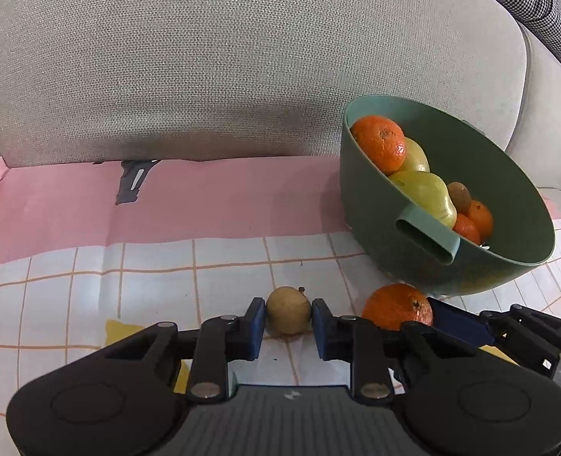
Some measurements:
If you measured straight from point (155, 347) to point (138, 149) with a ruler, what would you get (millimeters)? About 230 mm apart.
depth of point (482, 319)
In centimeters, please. About 13.2 cm from the camera.
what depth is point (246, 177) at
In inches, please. The camera is 9.5 in from point (246, 177).
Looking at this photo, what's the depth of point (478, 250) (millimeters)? About 120 mm from the camera.
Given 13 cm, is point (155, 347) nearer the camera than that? Yes.
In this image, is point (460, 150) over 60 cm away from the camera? No.
